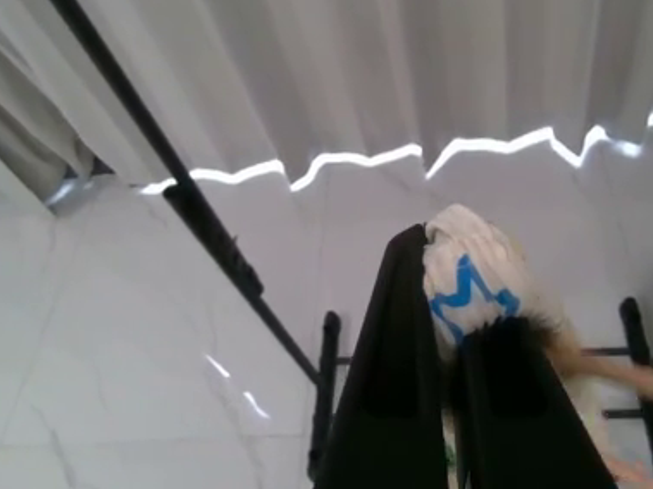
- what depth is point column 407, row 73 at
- 137.4 centimeters
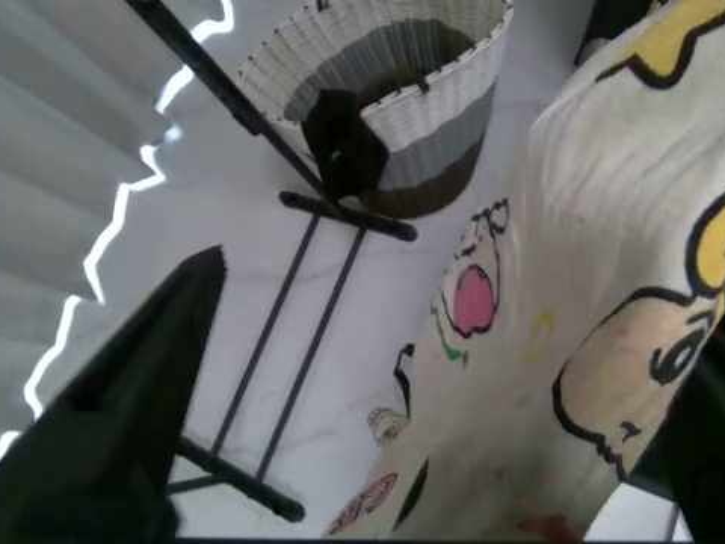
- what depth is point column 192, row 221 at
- 143.5 centimeters
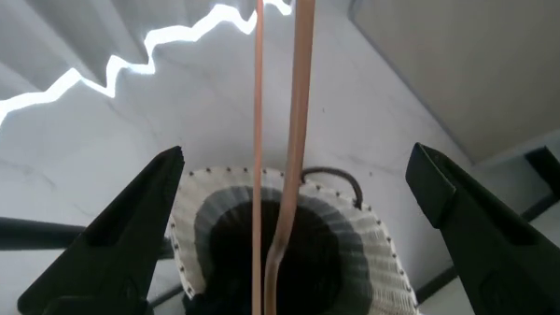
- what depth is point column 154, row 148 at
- 100.8 centimeters
